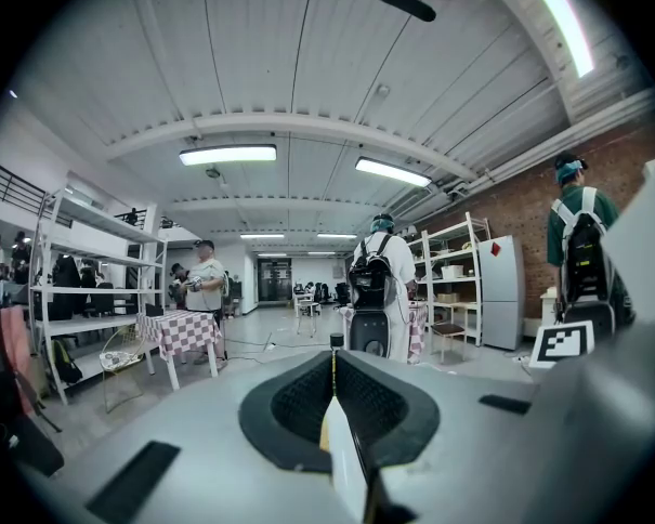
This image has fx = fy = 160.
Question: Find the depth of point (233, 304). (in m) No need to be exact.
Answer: It's roughly 4.90 m from the lens.

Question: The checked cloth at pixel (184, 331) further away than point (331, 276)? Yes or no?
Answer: no

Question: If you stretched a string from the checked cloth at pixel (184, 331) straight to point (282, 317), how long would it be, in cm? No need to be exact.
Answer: Estimated: 366 cm.

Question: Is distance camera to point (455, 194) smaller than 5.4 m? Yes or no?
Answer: yes

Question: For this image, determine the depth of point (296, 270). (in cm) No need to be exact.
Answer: Depth: 517 cm.

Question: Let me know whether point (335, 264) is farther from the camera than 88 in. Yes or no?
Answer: yes

